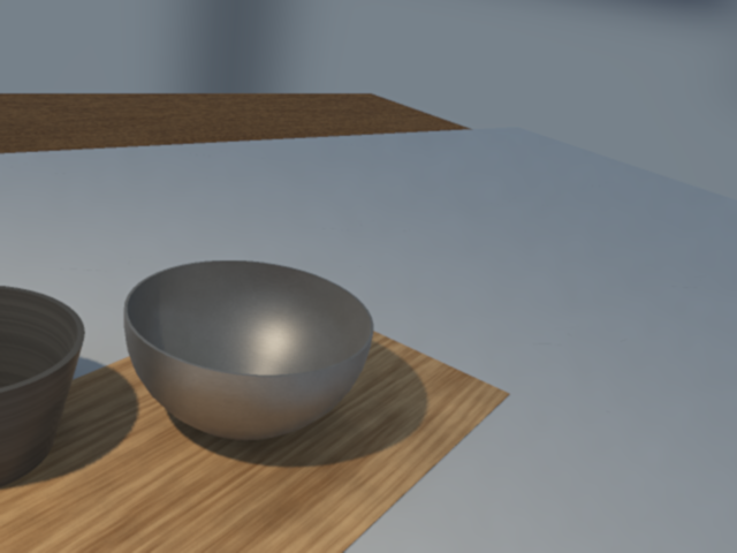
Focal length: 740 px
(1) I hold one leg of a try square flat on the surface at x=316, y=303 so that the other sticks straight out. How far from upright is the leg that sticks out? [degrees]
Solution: around 80 deg
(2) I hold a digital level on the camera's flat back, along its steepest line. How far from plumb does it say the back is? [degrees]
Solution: around 23 deg
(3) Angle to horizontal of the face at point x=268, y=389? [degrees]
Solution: around 87 deg
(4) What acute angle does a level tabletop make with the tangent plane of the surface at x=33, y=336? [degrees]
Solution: around 77 deg
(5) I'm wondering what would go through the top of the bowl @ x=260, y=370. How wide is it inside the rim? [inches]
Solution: around 5.9 inches
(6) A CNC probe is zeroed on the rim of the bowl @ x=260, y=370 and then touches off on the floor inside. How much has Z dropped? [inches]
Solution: around 2.9 inches
